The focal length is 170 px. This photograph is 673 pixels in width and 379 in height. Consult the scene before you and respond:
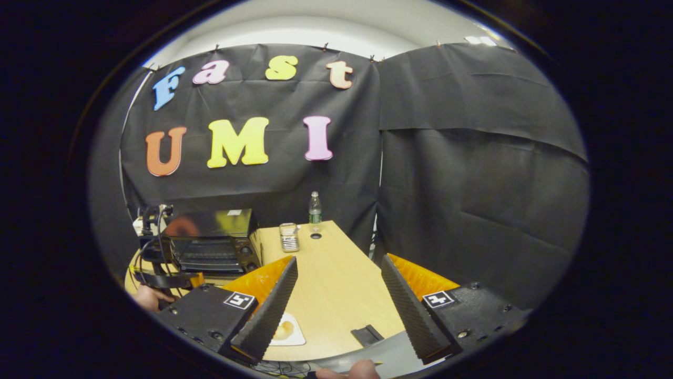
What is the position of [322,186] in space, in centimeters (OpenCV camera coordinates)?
(-8.6, -4.9, 109.0)

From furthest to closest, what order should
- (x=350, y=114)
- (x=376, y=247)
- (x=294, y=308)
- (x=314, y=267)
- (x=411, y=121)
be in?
(x=376, y=247), (x=350, y=114), (x=411, y=121), (x=314, y=267), (x=294, y=308)

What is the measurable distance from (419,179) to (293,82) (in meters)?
1.05

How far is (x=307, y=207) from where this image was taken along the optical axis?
3.487ft

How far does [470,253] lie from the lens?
0.59 metres

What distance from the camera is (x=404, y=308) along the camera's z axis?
0.252 ft

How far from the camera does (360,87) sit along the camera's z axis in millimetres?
1008

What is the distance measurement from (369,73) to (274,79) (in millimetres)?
746

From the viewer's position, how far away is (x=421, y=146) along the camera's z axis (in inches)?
33.86

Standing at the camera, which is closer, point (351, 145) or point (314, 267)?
point (314, 267)

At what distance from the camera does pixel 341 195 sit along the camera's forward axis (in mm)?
1183

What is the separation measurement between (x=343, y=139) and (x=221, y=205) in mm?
906

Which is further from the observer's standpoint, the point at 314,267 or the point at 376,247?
the point at 376,247

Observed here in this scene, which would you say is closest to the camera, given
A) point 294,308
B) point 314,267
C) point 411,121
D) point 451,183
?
point 294,308

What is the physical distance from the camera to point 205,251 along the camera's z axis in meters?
0.45

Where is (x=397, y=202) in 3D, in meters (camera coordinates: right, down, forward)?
(0.424, 0.074, 1.108)

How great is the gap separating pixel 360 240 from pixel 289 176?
2.758 feet

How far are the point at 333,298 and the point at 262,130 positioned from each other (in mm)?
968

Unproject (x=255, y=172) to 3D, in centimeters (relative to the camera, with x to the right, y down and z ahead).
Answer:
(-45.4, -13.1, 87.8)

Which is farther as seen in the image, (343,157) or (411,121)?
(343,157)

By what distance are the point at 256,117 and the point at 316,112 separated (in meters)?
0.38

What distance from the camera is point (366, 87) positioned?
40.98 inches

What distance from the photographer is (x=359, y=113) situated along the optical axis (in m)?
1.07
